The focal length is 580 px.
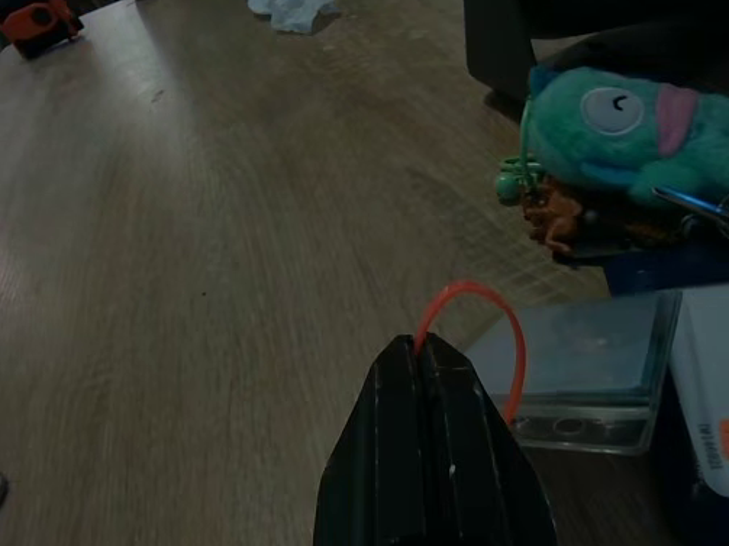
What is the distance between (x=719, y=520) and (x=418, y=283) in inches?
5.26

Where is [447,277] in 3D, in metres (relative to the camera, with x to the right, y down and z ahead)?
(0.033, 0.002, 0.235)

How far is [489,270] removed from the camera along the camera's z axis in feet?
0.760

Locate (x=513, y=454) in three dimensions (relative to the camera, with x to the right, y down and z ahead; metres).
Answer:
(0.019, 0.024, 0.075)

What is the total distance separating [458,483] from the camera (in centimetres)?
6.8

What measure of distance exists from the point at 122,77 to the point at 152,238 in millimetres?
348

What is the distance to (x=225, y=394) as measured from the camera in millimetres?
223

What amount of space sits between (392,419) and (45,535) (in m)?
0.177

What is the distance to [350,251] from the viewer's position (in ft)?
0.879

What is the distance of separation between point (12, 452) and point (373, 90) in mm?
295

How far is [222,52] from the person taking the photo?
558mm

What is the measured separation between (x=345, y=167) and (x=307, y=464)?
18.7cm

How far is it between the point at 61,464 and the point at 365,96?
28.4 cm

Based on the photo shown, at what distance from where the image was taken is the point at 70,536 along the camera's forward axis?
19.3cm

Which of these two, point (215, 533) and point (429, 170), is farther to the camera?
point (429, 170)

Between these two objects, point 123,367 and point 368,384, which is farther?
point 123,367

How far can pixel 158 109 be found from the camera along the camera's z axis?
0.491m

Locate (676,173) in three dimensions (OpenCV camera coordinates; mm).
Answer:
(110, -35, 203)

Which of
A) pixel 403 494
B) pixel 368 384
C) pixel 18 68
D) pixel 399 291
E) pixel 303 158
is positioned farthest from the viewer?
pixel 18 68

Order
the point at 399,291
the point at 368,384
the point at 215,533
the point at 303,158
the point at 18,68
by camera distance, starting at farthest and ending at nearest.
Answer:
1. the point at 18,68
2. the point at 303,158
3. the point at 399,291
4. the point at 215,533
5. the point at 368,384

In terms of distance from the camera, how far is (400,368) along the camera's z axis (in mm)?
93

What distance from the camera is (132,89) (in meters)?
0.559

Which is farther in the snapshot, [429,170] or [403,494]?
[429,170]
